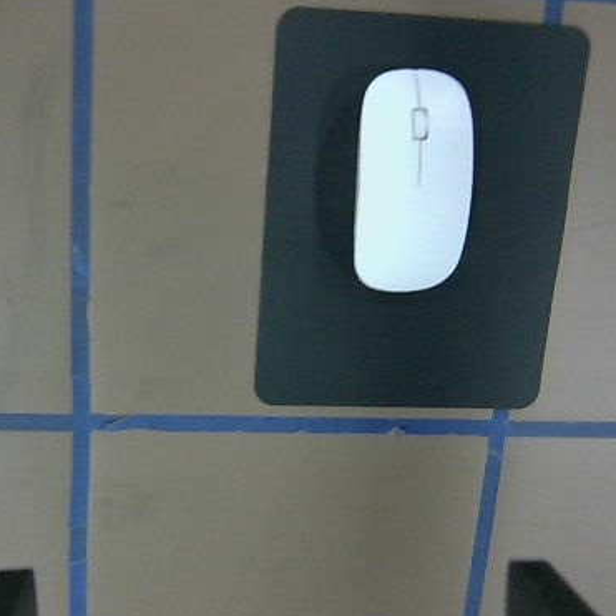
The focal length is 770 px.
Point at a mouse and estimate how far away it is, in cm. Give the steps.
Location: (414, 136)
Edges: (409, 291), (420, 68)
Apparent size = √((420 − 409)² + (291 − 68)²) = 223 px
Real size ≈ 11.0 cm
Distance from the camera = focal length × real size ÷ apparent size = 770 × 11.0 ÷ 223 = 38.0 cm
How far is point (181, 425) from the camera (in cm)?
41.9
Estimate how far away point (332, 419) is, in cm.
42.6
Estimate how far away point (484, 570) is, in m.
0.459
